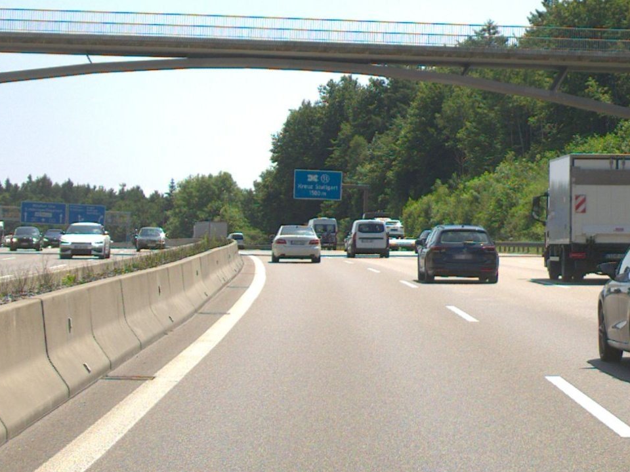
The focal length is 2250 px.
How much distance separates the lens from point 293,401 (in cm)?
1850

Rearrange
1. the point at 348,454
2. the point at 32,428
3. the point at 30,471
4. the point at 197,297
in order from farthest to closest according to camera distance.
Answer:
the point at 197,297
the point at 32,428
the point at 348,454
the point at 30,471

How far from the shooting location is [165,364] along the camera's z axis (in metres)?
22.8

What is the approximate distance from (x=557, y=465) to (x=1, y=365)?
393 cm

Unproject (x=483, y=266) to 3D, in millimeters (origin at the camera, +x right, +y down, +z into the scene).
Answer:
(4009, 713, 53345)

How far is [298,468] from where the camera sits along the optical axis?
44.6 feet

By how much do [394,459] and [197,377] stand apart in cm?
700

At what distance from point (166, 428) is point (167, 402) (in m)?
2.22

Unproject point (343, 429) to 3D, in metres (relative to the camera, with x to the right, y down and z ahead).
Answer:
(0.21, 1.39, 16.32)

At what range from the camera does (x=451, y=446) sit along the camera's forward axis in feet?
48.6

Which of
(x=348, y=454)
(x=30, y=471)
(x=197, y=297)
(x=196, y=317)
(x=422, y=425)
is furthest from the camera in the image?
(x=197, y=297)

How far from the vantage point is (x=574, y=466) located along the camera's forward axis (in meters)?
13.9

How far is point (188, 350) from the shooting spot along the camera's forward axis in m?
25.3

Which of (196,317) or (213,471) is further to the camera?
(196,317)

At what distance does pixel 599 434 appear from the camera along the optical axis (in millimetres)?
15806

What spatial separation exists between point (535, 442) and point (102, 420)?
339 cm

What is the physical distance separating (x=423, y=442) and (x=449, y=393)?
4133mm

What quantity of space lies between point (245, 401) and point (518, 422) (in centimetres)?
273

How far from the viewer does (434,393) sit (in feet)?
63.6

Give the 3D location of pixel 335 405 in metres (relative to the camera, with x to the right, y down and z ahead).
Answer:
(0.17, 1.36, 18.15)

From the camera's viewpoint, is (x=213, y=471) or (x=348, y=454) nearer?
(x=213, y=471)

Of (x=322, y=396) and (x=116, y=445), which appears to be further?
(x=322, y=396)

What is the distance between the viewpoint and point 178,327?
92.6ft
